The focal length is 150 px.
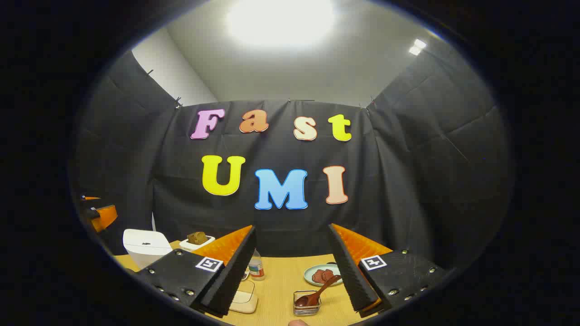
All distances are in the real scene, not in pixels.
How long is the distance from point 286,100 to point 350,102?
7.691 ft

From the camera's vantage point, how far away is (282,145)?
1.130 meters

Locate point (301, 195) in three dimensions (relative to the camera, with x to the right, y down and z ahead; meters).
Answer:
(0.081, 0.248, 1.015)

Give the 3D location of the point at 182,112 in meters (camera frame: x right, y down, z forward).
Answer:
(-1.168, -0.655, 1.139)

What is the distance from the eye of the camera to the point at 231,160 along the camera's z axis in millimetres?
1033

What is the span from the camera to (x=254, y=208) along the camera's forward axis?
3.167 feet

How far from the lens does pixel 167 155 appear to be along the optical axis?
959mm

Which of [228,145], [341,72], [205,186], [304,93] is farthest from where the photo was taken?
[304,93]

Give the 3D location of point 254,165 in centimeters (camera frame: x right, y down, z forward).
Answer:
(-26.7, 0.5, 105.8)

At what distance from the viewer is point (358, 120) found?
122.1cm

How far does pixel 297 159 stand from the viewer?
1.104 meters

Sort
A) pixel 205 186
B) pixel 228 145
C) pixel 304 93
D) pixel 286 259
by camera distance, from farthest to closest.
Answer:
pixel 304 93 → pixel 228 145 → pixel 205 186 → pixel 286 259

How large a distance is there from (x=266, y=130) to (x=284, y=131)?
155mm

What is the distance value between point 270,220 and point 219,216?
38.4cm

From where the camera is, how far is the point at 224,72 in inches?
81.45

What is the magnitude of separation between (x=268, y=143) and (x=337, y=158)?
1.855 ft

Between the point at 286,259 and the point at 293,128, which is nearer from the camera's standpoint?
the point at 286,259

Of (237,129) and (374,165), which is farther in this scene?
(237,129)

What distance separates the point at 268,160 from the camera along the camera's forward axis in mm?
1081

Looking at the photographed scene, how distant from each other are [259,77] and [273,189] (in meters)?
2.593

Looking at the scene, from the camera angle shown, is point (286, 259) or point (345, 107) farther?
point (345, 107)

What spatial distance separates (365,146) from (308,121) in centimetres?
56.0

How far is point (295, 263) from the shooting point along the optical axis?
635 mm
